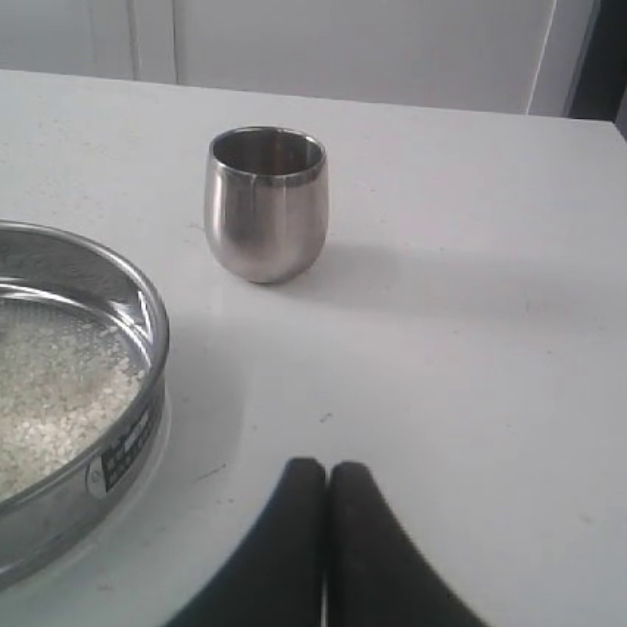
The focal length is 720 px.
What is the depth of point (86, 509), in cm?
28.3
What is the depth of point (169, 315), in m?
0.407
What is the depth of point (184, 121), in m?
0.625
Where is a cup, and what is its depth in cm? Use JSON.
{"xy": [267, 203], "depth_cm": 39.9}
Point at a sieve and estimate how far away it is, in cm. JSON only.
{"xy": [131, 302], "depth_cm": 37.4}
